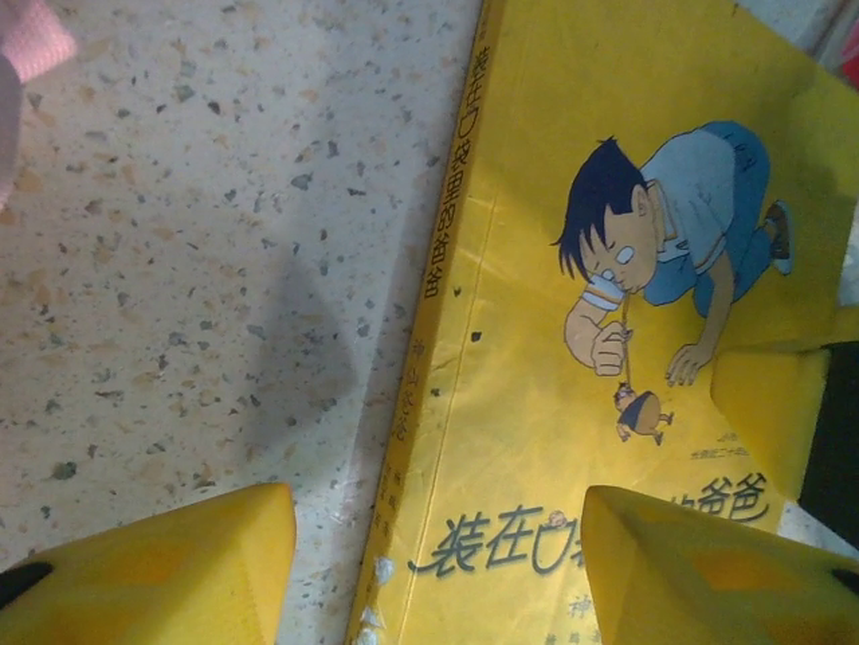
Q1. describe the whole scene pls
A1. A yellow book with Chinese text and a cartoon cover lies on a pale speckled surface, filling much of the right side. Yellow gripper fingers come in from the bottom corners, and one covers part of the title. A bit of something pink shows at the upper left edge.

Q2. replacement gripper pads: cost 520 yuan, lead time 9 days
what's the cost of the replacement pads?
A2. 520 yuan

Q3. how far do the fingers have to go forward to get to the flat yellow cartoon-cover paperback at pixel (604,269)
Use inches.
A3. 2.4

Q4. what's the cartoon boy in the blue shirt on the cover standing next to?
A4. He isn't standing; he's down on his hands and knees, leaning over a tiny figure.

Q5. Up or down, going by the wrist camera, to point the end effector at the flat yellow cartoon-cover paperback at pixel (604,269)?
A5. up

Q6. Which way should the end effector shift to line up with the flat yellow cartoon-cover paperback at pixel (604,269), left or right?
A6. right

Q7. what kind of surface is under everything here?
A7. A pale speckled, terrazzo-like surface with grey and tan flecks.

